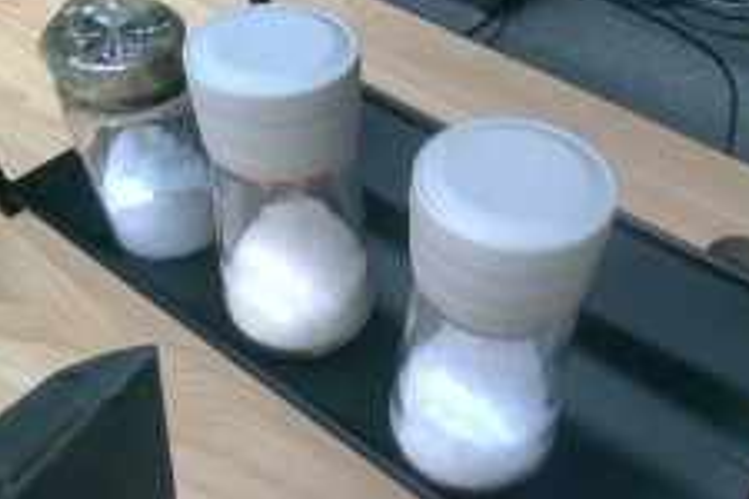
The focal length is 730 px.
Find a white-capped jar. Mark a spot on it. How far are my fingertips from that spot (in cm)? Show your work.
Where the fingertips would meet: pixel (489, 362), depth ≈ 11.2 cm
White-capped jar: pixel (274, 51), depth ≈ 23.6 cm
Ahead = object depth - fingertip depth = 23.6 - 11.2 = 12.4 cm
Right of the fingertips ≈ -6.0 cm
Down from the fingertips ≈ -9.4 cm
Total distance = √(ahead² + right² + down²) = √(12.4² + (-6.0)² + (-9.4)²) = 16.7 cm
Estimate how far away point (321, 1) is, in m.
0.560
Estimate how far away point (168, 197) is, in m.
0.333
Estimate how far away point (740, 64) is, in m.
1.862
